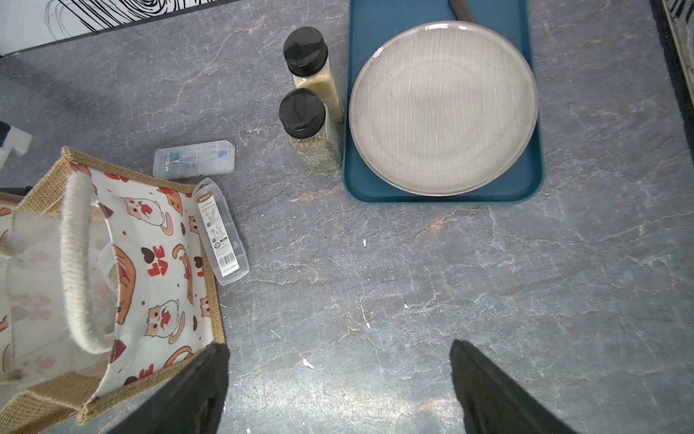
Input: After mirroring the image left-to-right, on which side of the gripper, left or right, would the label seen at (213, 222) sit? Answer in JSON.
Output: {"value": "right"}
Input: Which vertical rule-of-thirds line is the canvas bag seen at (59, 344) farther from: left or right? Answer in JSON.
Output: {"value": "right"}
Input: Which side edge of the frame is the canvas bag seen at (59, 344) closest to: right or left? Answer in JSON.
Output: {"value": "left"}
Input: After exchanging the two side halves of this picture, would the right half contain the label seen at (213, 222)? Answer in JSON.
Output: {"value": "yes"}
